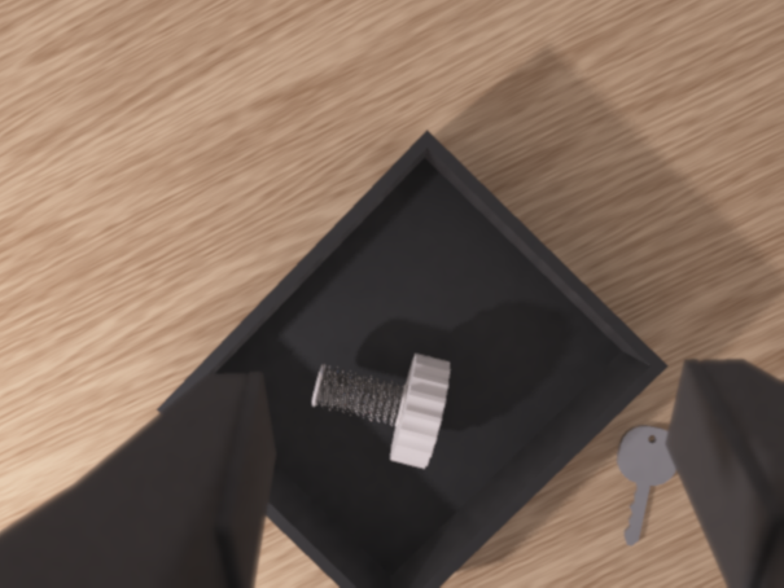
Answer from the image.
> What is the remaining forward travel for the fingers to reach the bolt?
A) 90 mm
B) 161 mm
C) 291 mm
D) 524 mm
B) 161 mm
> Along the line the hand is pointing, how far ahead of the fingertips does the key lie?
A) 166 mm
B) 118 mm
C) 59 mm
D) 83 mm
A) 166 mm
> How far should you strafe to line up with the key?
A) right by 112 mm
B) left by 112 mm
A) right by 112 mm
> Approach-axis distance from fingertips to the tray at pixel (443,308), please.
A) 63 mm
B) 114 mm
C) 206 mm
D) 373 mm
C) 206 mm
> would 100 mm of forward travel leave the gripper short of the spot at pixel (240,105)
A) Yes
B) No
A) Yes
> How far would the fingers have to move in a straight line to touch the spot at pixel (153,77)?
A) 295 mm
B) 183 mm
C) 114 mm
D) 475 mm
A) 295 mm
